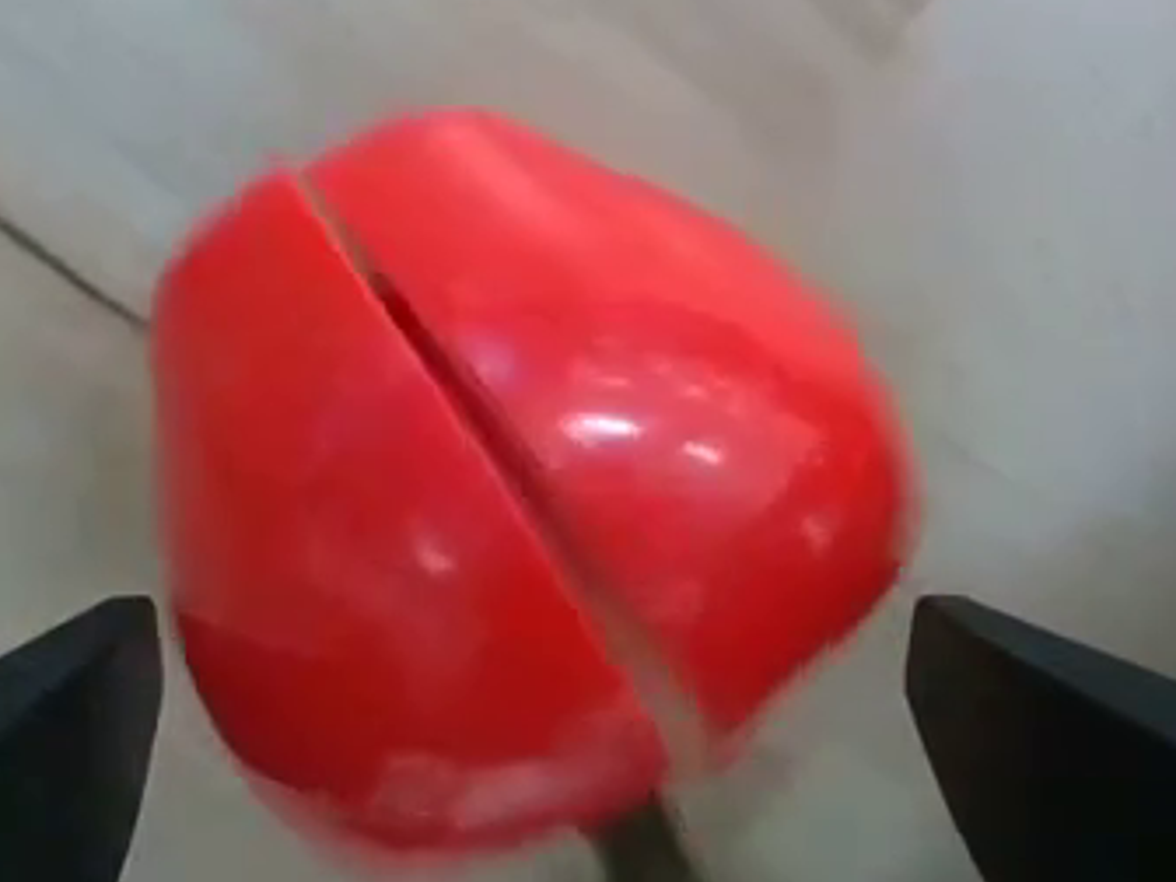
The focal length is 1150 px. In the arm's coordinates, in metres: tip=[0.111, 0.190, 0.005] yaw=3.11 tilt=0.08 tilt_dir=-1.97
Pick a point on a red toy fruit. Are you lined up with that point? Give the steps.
Red toy fruit: pixel (516, 488)
Going straight down, the gripper lands at: (573, 645)
Offset right in the picture ≈ -0.008 m
Offset up in the picture ≈ 0.025 m
Picture right, in the arm's axes = (cos(yaw), sin(yaw)) = (cos(3.11), sin(3.11)) = (-1.000, 0.032)
Picture up, in the arm's axes = (-sin(yaw), cos(yaw)) = (-0.032, -1.000)
Move = offset right * picture right + offset up * picture up = -0.008 * (-1.000, 0.032) + 0.025 * (-0.032, -1.000) = (0.007, -0.025) m
New position = tip + move = (0.111, 0.190) + (0.007, -0.025) = (0.118, 0.165) m
Distance to move = sqrt(0.007^2 + (-0.025)^2) = 0.026 m
Lined up (within 0.02 m)? 0.026 >= 0.02, so no
